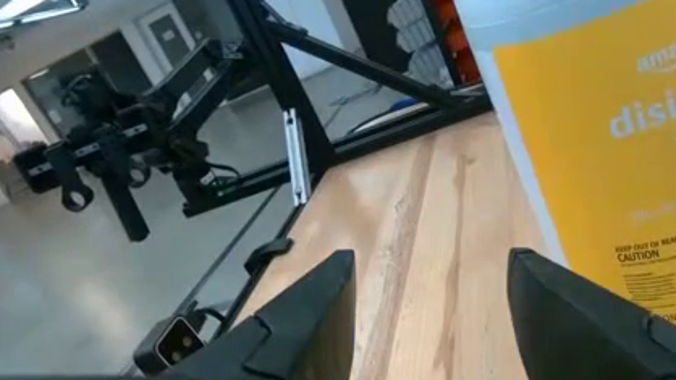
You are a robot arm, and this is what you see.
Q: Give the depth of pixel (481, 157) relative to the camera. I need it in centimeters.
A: It's 57.0 cm away.
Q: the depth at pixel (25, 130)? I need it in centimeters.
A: Around 507.6 cm.
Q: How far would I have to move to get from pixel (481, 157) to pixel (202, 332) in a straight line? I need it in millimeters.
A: Looks like 347 mm.
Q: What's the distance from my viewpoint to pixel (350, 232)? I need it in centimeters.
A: 55.5 cm.
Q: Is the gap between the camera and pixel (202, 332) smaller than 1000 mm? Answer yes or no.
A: Yes
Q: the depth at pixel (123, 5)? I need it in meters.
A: It's about 5.078 m away.
